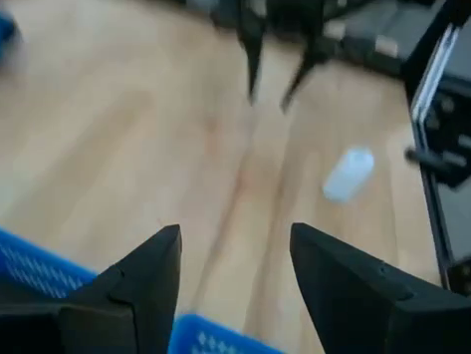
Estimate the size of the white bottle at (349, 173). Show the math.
True size ≈ 6.8 cm
Edges: (329, 198), (368, 151)
Size in pixels = √((368 − 329)² + (198 − 151)²) = 61 px
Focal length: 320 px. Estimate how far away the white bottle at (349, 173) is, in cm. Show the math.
Depth = focal length × true size ÷ size in pixels = 320 × 6.8 ÷ 61 = 35.7 cm
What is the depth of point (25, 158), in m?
0.33
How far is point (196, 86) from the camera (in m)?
0.47
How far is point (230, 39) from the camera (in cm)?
58.3
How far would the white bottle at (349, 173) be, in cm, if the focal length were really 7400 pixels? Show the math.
Depth = focal length × true size ÷ size in pixels = 7400 × 6.8 ÷ 61 = 824.9 cm
